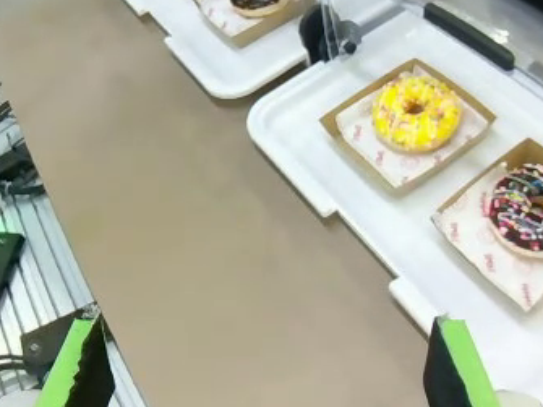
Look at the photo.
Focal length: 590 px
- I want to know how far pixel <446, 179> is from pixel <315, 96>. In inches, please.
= 7.3
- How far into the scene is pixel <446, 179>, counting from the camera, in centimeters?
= 57.4
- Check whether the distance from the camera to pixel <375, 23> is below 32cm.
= No.
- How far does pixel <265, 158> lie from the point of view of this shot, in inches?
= 25.9
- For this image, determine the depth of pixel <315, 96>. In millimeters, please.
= 670
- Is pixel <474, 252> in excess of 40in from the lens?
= No.
